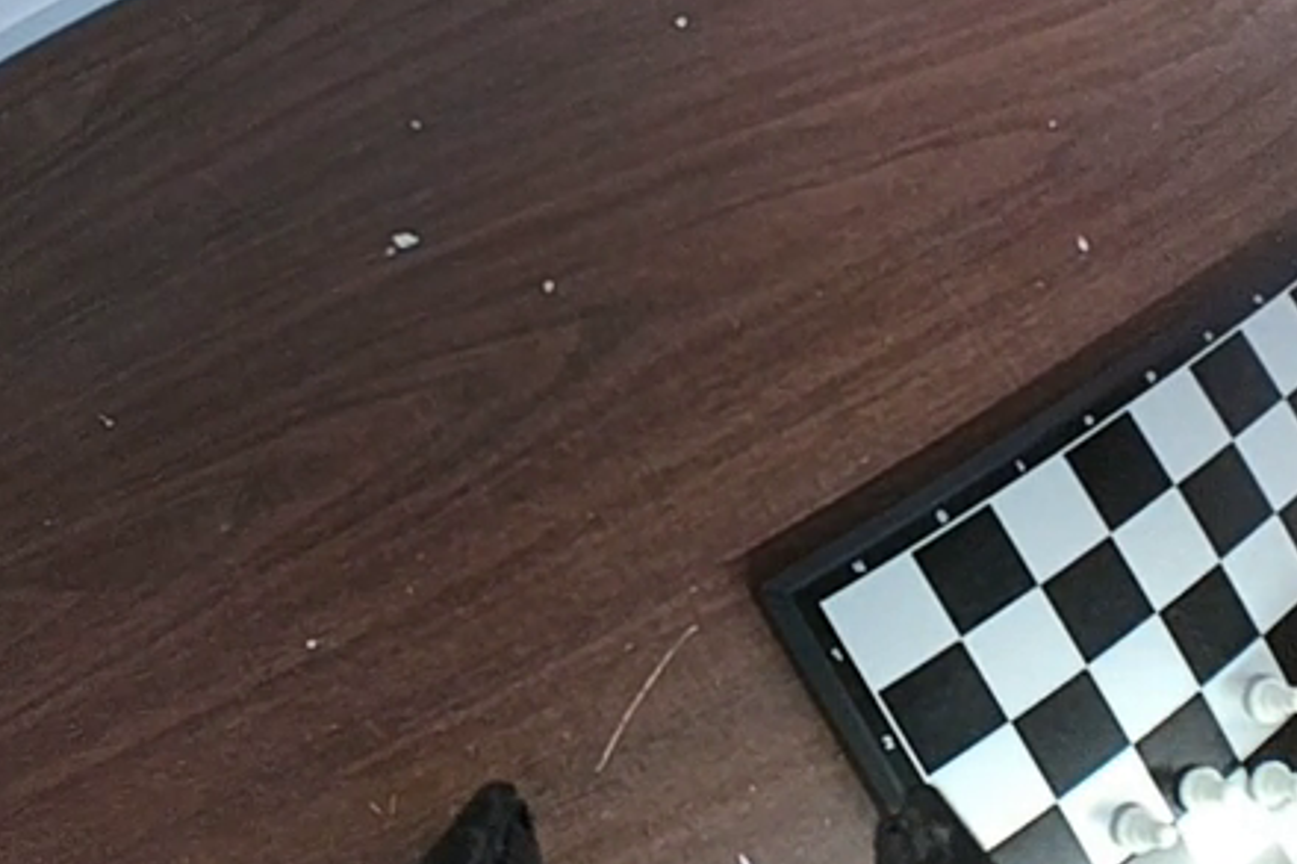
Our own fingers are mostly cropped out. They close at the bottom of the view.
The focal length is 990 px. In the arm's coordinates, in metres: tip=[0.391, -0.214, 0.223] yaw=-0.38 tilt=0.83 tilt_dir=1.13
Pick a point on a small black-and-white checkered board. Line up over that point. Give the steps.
Small black-and-white checkered board: at (1042, 641)
Where the gripper would land: (663, 758)
Gap right in the picture ≈ 0.119 m
Gap up in the picture ≈ 0.034 m
Picture right, in the arm's axes = (cos(yaw), sin(yaw)) = (cos(-0.38), sin(-0.38)) = (0.929, -0.371)
Picture up, in the arm's axes = (-sin(yaw), cos(yaw)) = (0.371, 0.929)
Move = gap right × picture right + gap up × picture up = 0.119 × (0.929, -0.371) + 0.034 × (0.371, 0.929) = (0.123, -0.013) m
New position = tip + move = (0.391, -0.214) + (0.123, -0.013) = (0.514, -0.227) m
Distance to move = √(0.123² + (-0.013)²) = 0.124 m
Lined up to begin with (within 0.02 m)? 0.124 ≥ 0.02, so no
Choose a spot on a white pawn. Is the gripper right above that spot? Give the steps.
White pawn: at (1139, 833)
Where the gripper would land: (663, 758)
Gap right in the picture ≈ 0.152 m
Gap up in the picture ≈ -0.033 m
Picture right, in the arm's axes = (cos(yaw), sin(yaw)) = (cos(-0.38), sin(-0.38)) = (0.929, -0.371)
Picture up, in the arm's axes = (-sin(yaw), cos(yaw)) = (0.371, 0.929)
Move = gap right × picture right + gap up × picture up = 0.152 × (0.929, -0.371) + (-0.033) × (0.371, 0.929) = (0.129, -0.087) m
New position = tip + move = (0.391, -0.214) + (0.129, -0.087) = (0.520, -0.301) m
Distance to move = √(0.129² + (-0.087)²) = 0.156 m
Lined up (within 0.02 m)? 0.156 ≥ 0.02, so no
